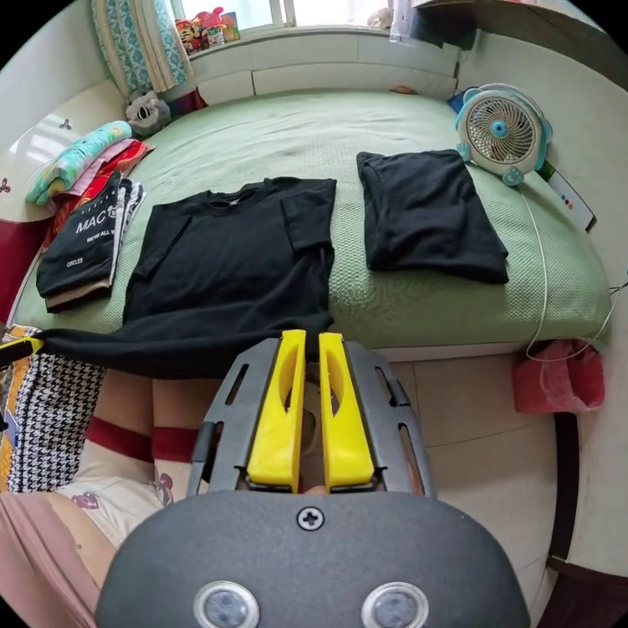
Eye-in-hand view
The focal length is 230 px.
Input: Judging by depth only, is the spot at pixel [455, 158] nearer to the viewer than the spot at pixel [309, 146]? True or false?
Output: True.
Input: Depth-wise, which is further back, the spot at pixel [182, 232] or the spot at pixel [467, 256]?
Output: Of the pair the spot at pixel [182, 232] and the spot at pixel [467, 256], the one farther out is the spot at pixel [182, 232].
Input: Does the gap between the lens and the spot at pixel [173, 178] exceed 300 millimeters? True or false?
Output: True.
Input: From where this photo was taken, how far away is the spot at pixel [516, 238]? (in millimetres)
Output: The distance between the lens and the spot at pixel [516, 238] is 375 millimeters.
Input: depth of the spot at pixel [305, 271]
(in millimetres)
Output: The range from the camera to the spot at pixel [305, 271] is 370 millimeters.
Input: How far apart, point to point, are the spot at pixel [173, 178] and the spot at pixel [467, 256]? (in millimetres)
Output: distance from the spot at pixel [173, 178] to the spot at pixel [467, 256] is roughly 802 millimeters
